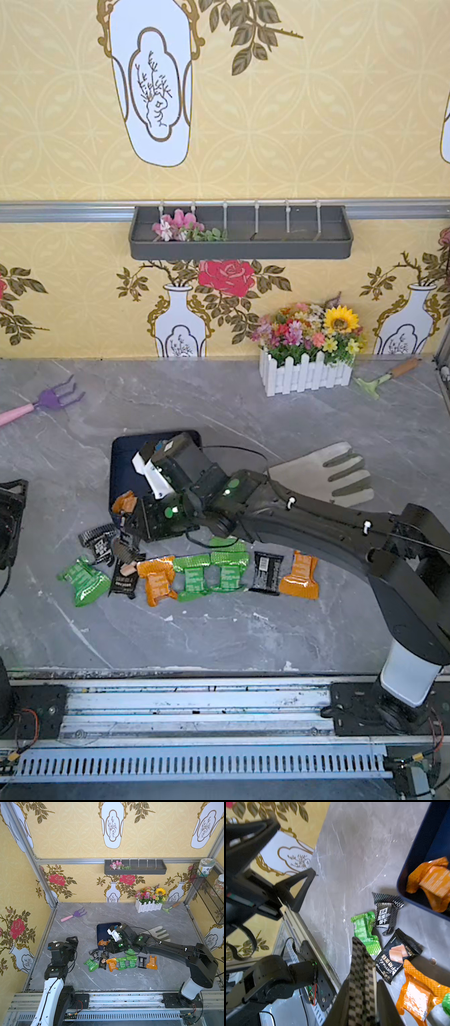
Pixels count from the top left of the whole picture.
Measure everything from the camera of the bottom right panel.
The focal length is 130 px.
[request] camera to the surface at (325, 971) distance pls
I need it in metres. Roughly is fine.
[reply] 0.36 metres
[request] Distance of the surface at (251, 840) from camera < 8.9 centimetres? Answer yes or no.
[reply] No
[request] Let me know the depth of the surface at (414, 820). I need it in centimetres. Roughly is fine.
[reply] 21 centimetres
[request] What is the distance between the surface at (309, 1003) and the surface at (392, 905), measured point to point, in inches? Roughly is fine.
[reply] 14 inches
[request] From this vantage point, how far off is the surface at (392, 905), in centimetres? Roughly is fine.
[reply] 21 centimetres
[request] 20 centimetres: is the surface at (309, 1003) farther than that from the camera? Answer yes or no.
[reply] Yes
